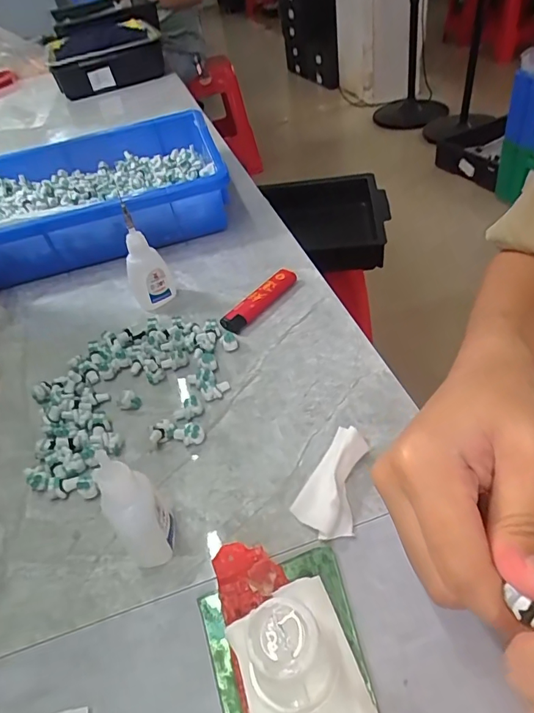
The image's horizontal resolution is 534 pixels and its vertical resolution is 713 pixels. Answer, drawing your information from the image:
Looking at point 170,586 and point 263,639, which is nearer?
point 263,639

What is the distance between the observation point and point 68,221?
0.43 meters

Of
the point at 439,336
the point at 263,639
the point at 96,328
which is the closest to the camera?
the point at 263,639

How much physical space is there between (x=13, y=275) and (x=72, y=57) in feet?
2.21

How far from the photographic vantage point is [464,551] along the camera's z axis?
0.16m

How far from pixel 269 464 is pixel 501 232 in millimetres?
240

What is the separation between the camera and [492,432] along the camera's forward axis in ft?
0.56

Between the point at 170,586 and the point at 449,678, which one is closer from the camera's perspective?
the point at 449,678

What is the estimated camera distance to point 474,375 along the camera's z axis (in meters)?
0.20

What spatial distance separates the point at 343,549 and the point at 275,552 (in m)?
0.03

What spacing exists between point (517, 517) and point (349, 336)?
0.20 metres

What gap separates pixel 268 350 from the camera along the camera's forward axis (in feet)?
1.13

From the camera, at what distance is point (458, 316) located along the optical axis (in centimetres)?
212.6

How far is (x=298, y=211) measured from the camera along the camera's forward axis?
95.6cm

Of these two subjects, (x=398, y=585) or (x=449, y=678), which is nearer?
(x=449, y=678)

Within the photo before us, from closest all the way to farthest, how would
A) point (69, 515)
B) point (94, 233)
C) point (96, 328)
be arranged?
point (69, 515) < point (96, 328) < point (94, 233)

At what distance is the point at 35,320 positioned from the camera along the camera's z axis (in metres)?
0.42

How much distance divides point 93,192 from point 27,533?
40.4cm

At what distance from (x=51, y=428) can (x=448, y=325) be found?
2.04 metres

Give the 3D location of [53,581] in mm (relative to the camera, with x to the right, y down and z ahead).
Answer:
(-112, 118, 242)

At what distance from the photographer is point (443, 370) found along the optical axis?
2082 mm

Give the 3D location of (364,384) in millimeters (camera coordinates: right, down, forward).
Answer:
(64, 19, 305)

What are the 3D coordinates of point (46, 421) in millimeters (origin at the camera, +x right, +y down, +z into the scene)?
(-147, 43, 310)
